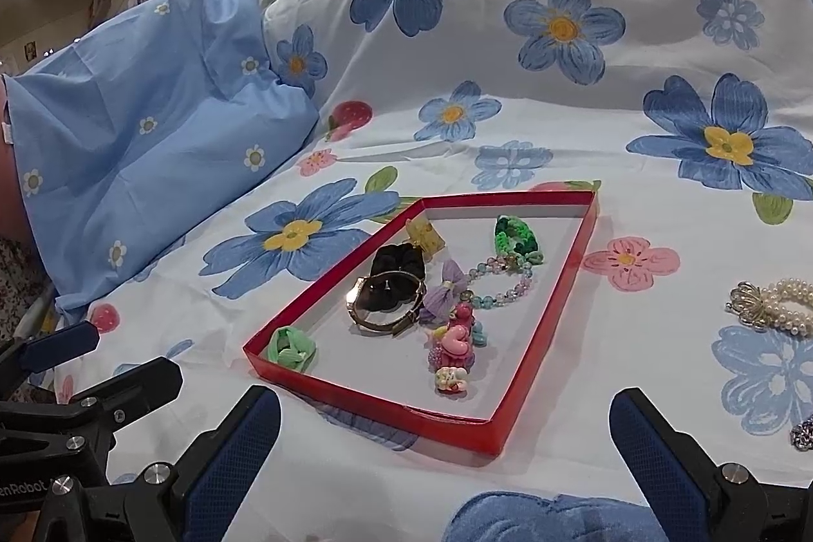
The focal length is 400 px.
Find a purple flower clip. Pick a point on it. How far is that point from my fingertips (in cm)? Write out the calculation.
Where the fingertips would meet: pixel (445, 383), depth ≈ 12.9 cm
Purple flower clip: pixel (439, 299), depth ≈ 29.3 cm
Ahead = object depth - fingertip depth = 29.3 - 12.9 = 16.4 cm
Right of the fingertips ≈ -0.3 cm
Down from the fingertips ≈ -1.8 cm
Straight-line distance = √(ahead² + right² + down²) = √(16.4² + (-0.3)² + (-1.8)²) = 16.5 cm
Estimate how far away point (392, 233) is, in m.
0.438
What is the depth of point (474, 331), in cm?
27.2
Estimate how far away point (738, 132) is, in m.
0.412
